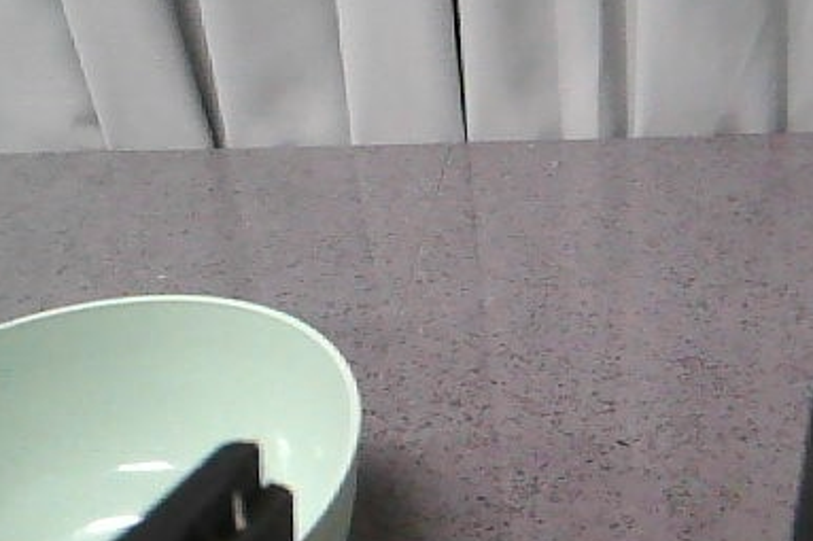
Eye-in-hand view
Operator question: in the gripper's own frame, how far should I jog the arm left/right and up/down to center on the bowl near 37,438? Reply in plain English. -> The in-plane displacement from the gripper axis to the bowl near 37,438 amounts to 200 millimetres left and 161 millimetres down.
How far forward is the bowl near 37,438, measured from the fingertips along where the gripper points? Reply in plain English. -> Moving straight along its axis, the tool tip reaches the level of the bowl near 37,438 after 270 millimetres.
